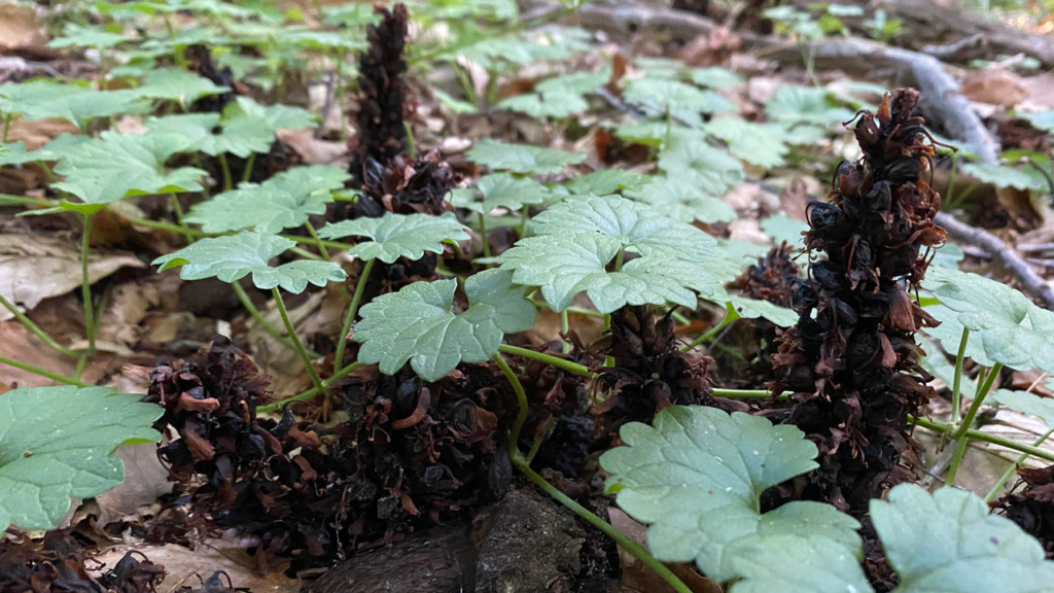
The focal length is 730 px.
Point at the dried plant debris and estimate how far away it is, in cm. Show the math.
Pixel: (865, 313)
Opposite edges: (839, 507), (896, 92)
Size in the image = sqrt((896 - 839)^2 + (507 - 92)^2) = 419 px
Physical size ≈ 7.8 cm
Distance = focal length * physical size / size in the image = 730 * 7.8 / 419 = 13.6 cm
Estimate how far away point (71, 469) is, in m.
0.13
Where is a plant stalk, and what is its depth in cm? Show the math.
Pixel: (86, 283)
Opposite edges: (83, 214), (91, 354)
Size in the image = sqrt((91 - 83)^2 + (354 - 214)^2) = 140 px
Physical size ≈ 3.9 cm
Distance = focal length * physical size / size in the image = 730 * 3.9 / 140 = 20.3 cm
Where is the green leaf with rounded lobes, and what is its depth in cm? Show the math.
Pixel: (599, 244)
Opposite edges: (501, 254), (738, 267)
Size in the image = sqrt((738 - 501)^2 + (267 - 254)^2) = 237 px
Physical size ≈ 4.7 cm
Distance = focal length * physical size / size in the image = 730 * 4.7 / 237 = 14.5 cm
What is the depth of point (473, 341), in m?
0.13
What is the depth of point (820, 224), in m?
0.13
